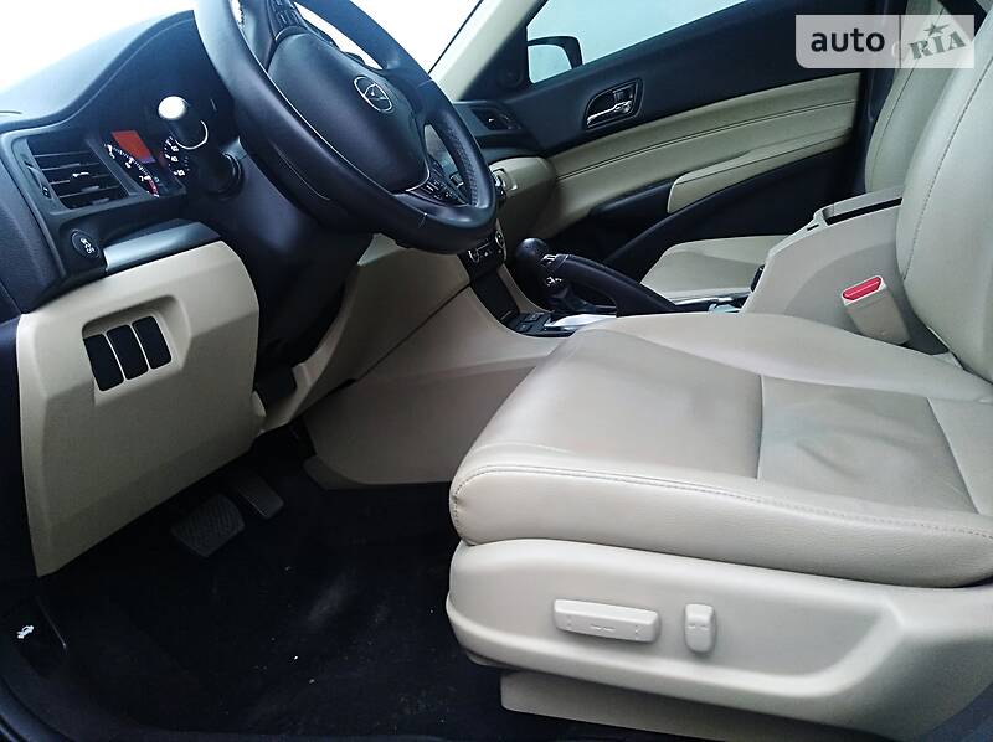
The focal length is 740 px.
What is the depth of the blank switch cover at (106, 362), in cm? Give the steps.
Opposite edges: (92, 335), (113, 387)
Real span ≈ 4.6 cm
Span in pixels = √((113 - 92)² + (387 - 335)²) = 56 px
Depth = focal length · real span / span in pixels = 740 · 4.6 / 56 = 60.8 cm
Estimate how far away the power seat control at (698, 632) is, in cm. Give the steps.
Opposite edges: (700, 603), (700, 655)
Real span ≈ 3.5 cm
Span in pixels = 655 - 603 = 52 px
Depth = focal length · real span / span in pixels = 740 · 3.5 / 52 = 49.8 cm
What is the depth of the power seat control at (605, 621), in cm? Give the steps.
Opposite edges: (552, 613), (658, 628)
Real span ≈ 7.8 cm
Span in pixels = √((658 - 552)² + (628 - 613)²) = 107 px
Depth = focal length · real span / span in pixels = 740 · 7.8 / 107 = 53.9 cm
